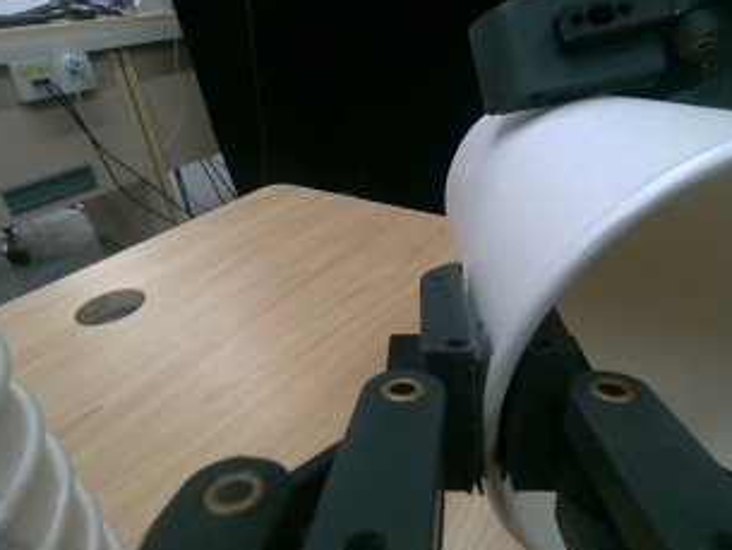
What's the length of the vector from point x=651, y=399 to the rim wall seen at x=488, y=387? Best guess: 2.3 cm.
which is deeper the rim wall seen at x=488, y=387 or point x=375, y=522 The rim wall seen at x=488, y=387, by depth.
What's the camera's distance to point x=234, y=443? It's roughly 28.0 cm from the lens.
Given 3 cm, is point x=433, y=428 nearer the camera than that? No
Would point x=236, y=219 be more than 100 cm from the camera in this shot? No
Point x=87, y=162 and point x=198, y=243: which is further from the camera? Point x=87, y=162 is deeper.
Determine whether point x=651, y=399 is positioned at a distance of less than 5 cm from the camera. No
How much is the distance from point x=198, y=243 to point x=87, y=162? Somewhere around 114.5 cm.
